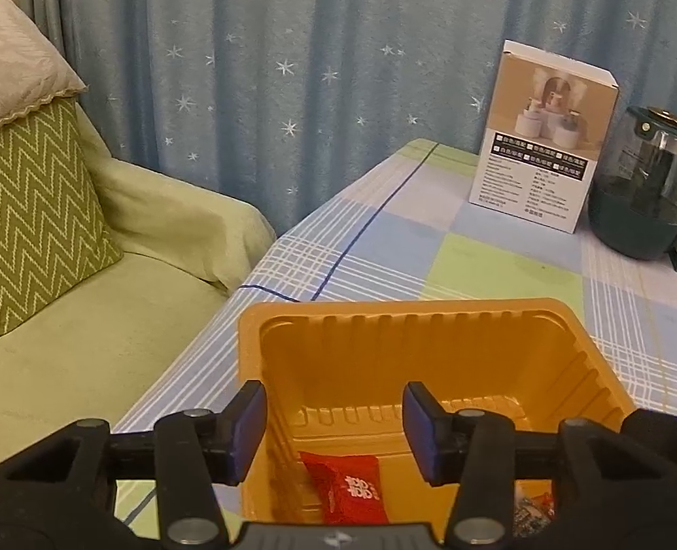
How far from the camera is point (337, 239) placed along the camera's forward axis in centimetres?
45.8

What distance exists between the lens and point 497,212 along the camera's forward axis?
21.46 inches

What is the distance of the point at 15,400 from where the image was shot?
2.064 ft

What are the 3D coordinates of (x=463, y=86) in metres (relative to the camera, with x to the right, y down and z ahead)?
(0.195, -0.294, 0.706)

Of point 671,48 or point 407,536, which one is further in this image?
point 671,48

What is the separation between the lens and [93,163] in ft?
3.13

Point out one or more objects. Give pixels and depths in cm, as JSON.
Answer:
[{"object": "red packet", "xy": [347, 487], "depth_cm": 22.4}, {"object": "white box", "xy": [543, 146], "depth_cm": 49.1}, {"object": "dark green jar", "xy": [651, 185], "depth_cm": 45.6}]

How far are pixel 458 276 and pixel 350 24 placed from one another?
0.52 metres

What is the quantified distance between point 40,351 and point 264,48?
0.66 metres

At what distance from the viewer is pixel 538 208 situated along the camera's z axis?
52.9 cm

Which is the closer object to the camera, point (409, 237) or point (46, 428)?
point (409, 237)

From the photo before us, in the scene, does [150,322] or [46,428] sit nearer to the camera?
[46,428]

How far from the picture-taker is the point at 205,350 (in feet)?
1.09

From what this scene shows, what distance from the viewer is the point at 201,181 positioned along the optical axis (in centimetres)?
105.2

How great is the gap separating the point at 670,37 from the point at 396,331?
2.164 ft

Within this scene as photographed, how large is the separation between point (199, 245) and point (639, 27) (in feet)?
2.85

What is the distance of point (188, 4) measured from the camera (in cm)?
83.1

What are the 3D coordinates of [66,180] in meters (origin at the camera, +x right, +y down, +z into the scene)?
(-0.518, -0.179, 0.817)
